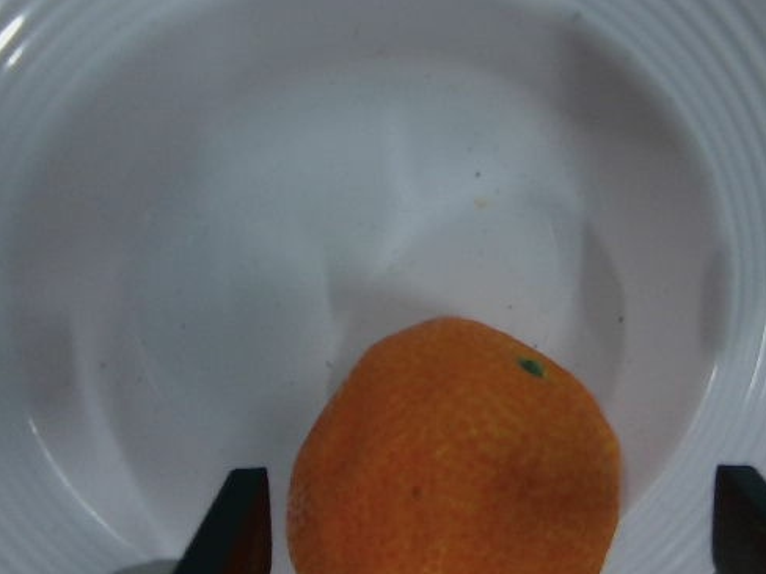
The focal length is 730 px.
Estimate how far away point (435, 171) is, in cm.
18.0
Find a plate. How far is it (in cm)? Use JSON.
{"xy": [269, 105], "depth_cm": 16.8}
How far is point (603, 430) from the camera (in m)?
0.157
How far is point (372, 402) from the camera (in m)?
0.156
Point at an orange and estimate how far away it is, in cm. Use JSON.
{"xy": [457, 472], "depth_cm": 13.9}
